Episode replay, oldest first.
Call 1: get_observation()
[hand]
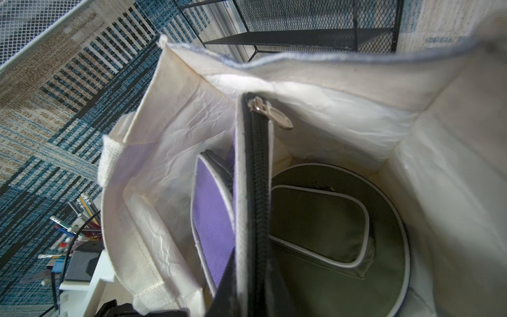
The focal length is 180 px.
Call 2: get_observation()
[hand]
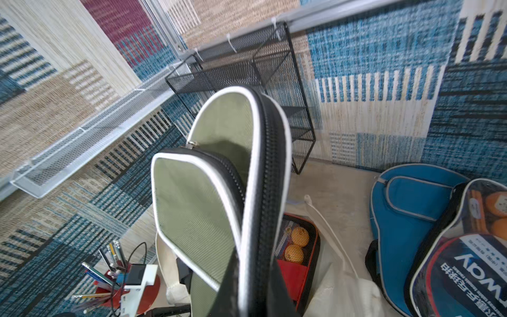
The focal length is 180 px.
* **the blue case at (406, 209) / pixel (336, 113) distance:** 0.240 m
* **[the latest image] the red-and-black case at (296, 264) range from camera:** 0.372 m
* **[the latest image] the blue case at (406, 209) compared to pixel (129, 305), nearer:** pixel (129, 305)
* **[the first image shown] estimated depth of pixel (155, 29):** 0.414 m
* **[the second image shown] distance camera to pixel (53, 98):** 0.414 m
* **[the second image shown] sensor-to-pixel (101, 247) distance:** 0.532 m
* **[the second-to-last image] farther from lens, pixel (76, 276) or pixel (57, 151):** pixel (57, 151)
